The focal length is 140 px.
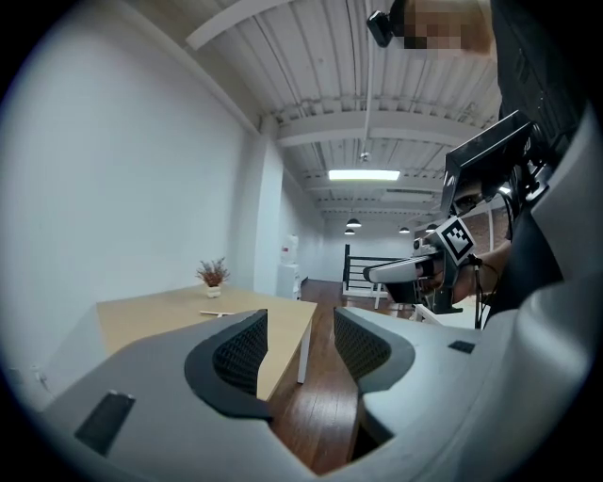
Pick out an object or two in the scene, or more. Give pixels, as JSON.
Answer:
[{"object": "squeegee", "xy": [219, 313]}]

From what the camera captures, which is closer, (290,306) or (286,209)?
(290,306)

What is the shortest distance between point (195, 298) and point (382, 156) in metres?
3.643

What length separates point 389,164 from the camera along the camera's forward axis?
267.1cm

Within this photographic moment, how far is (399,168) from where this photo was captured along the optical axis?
2.754m

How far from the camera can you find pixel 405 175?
290.2 cm

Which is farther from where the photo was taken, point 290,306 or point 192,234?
point 192,234

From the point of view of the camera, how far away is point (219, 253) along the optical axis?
4.381ft

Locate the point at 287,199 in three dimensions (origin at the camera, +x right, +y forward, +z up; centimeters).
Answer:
(-28.6, 299.3, 88.0)

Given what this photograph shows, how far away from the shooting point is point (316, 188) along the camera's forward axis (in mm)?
3696

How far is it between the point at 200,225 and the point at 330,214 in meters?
4.937

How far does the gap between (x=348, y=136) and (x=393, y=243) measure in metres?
4.489

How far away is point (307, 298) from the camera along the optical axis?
9.995ft

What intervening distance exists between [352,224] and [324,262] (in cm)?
178.7

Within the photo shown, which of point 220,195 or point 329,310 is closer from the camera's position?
point 220,195

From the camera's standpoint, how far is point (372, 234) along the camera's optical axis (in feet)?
16.551

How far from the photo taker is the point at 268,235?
1797mm

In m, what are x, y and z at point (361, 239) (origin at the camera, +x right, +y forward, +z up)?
(2.282, 5.154, 0.006)
